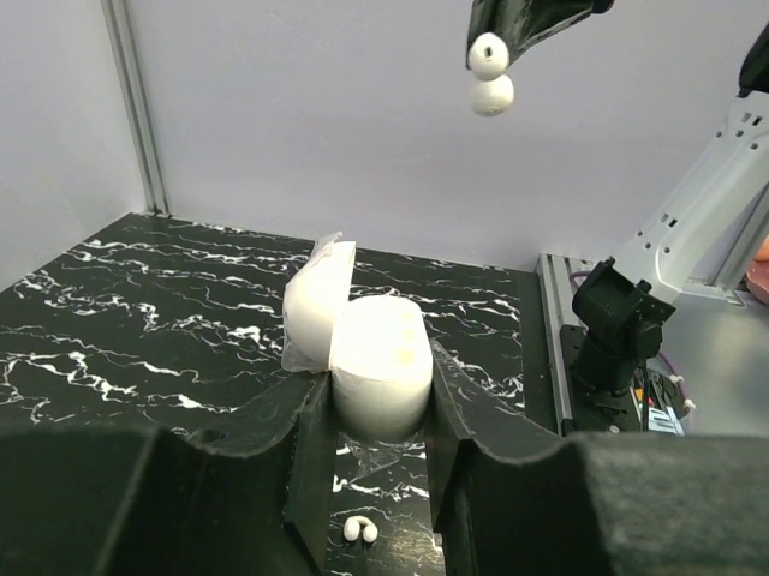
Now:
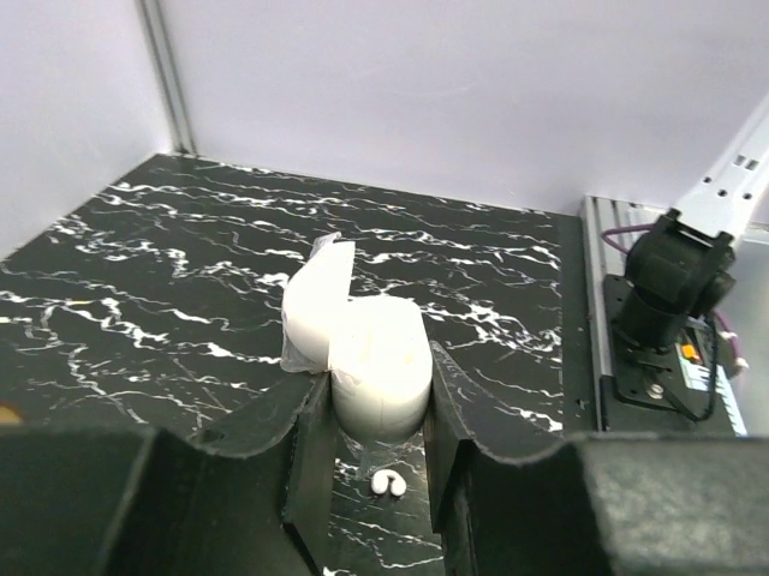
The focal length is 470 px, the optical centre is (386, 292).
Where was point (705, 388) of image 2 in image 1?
[659, 428]
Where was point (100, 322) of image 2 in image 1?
[66, 375]
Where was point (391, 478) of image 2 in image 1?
[362, 524]
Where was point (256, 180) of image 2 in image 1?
[228, 238]
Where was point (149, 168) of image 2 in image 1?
[122, 226]
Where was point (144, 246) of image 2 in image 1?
[115, 301]
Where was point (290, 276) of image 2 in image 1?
[261, 329]
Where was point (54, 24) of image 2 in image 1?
[40, 92]
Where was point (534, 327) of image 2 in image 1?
[497, 374]
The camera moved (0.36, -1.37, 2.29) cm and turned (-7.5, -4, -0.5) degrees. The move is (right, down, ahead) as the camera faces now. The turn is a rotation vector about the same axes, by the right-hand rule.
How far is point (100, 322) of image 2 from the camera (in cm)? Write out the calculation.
Match in image 1: (66, 375)
Lens distortion: small
Without the rotation = (66, 375) rotated by (7.5, 4, 0.5) degrees = (115, 308)
Shift in x = 115 - 100 = 15 px
Pixels from centre = 115 - 386 = -271 px
Depth = (focal length * move right - pixels from centre * move ahead) / shift = (470 * 0.36 - (-271) * 2.29) / 15 = (169.2 - (-620.59)) / 15 = 789.79 / 15 = 52.7 cm
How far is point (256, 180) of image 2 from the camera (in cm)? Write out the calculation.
Match in image 1: (228, 238)
Lens distortion: small
Without the rotation = (228, 238) rotated by (7.5, 4, 0.5) degrees = (261, 175)
Shift in x = 261 - 256 = 5 px, too small to triangulate
Depth ~ 77.2 cm
